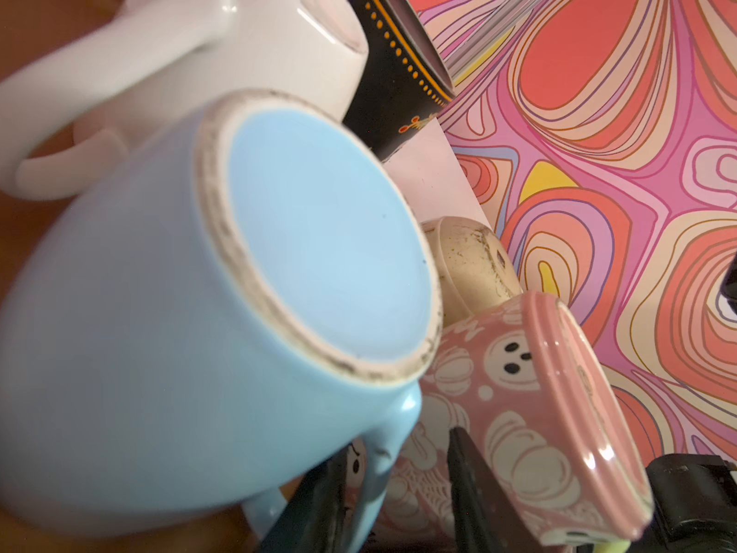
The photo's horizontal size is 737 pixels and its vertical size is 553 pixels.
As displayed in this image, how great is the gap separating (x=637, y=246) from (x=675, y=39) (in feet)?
1.128

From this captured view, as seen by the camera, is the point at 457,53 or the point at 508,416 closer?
the point at 508,416

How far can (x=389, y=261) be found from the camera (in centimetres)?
6.5

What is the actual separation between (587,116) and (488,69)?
0.244m

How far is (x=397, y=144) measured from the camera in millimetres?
196

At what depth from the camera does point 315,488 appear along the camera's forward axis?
7.2 cm

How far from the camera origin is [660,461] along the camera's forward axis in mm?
320

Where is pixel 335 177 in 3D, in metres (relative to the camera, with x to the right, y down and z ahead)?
(-0.006, -0.019, 0.063)

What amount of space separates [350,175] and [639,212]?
2.329 ft

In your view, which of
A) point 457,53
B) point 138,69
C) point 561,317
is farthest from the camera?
point 457,53

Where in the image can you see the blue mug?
(193, 311)

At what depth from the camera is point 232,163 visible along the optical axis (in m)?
0.052

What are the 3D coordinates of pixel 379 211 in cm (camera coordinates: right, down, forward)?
(0.3, -1.3, 6.8)

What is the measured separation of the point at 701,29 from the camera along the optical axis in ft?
1.538

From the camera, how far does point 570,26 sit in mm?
580

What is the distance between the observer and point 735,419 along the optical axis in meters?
0.489

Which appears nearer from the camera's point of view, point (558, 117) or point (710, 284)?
point (710, 284)

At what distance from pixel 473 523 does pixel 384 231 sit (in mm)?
59
